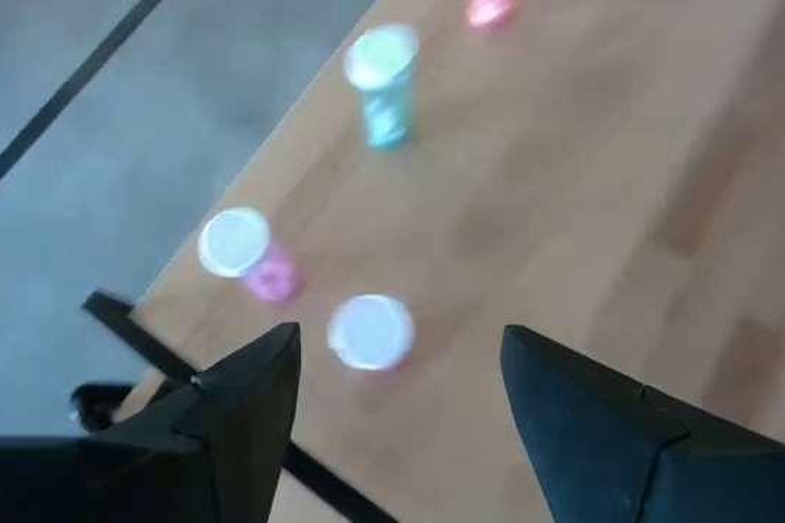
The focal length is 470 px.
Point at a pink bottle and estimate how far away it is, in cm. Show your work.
Position in the image: (240, 253)
Endpoints: (239, 277), (268, 225)
Size in pixels = sqrt((268 - 239)**2 + (277 - 225)**2) = 60 px
Actual size ~ 2.3 cm
Distance from the camera = focal length * actual size / size in pixels = 470 * 2.3 / 60 = 18.0 cm
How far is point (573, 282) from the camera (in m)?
0.22
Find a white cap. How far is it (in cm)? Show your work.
Position in the image: (369, 334)
Endpoints: (370, 295), (370, 369)
Size in pixels = 369 - 295 = 74 px
Actual size ~ 2.6 cm
Distance from the camera = focal length * actual size / size in pixels = 470 * 2.6 / 74 = 16.5 cm
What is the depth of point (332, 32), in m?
1.50
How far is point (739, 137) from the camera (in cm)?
39.0
